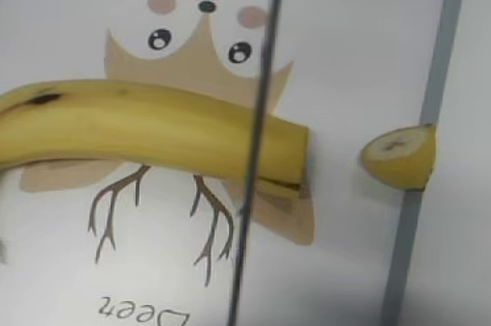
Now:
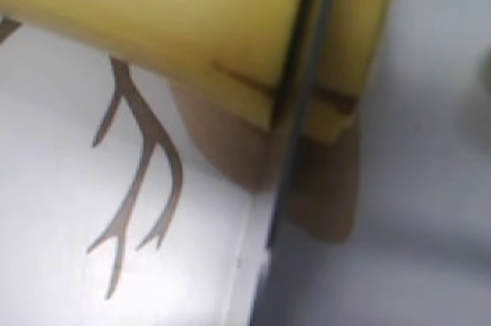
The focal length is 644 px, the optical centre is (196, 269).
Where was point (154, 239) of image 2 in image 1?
[224, 255]
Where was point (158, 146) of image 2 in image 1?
[220, 212]
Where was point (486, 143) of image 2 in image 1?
[366, 192]
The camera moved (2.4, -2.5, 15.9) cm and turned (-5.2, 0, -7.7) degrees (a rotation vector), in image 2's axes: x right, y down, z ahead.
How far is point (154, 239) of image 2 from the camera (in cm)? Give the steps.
In image 1: (224, 255)
Lens distortion: small
Without the rotation = (224, 255) rotated by (5.2, 0, 7.7) degrees = (230, 200)
Disparity in x = 230 - 154 = 76 px
Pixels from centre = 230 - 196 = 34 px
Depth = (focal length * move right - pixels from centre * move ahead) / disparity = (644 * 2.4 - 34 * 15.9) / 76 = (1545.6 - 540.6) / 76 = 1005 / 76 = 13.2 cm
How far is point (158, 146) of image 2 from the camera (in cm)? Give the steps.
In image 1: (220, 212)
Lens distortion: small
Without the rotation = (220, 212) rotated by (5.2, 0, 7.7) degrees = (232, 156)
Disparity in x = 232 - 158 = 74 px
Pixels from centre = 232 - 196 = 36 px
Depth = (focal length * move right - pixels from centre * move ahead) / disparity = (644 * 2.4 - 36 * 15.9) / 74 = (1545.6 - 572.4) / 74 = 973.2 / 74 = 13.2 cm
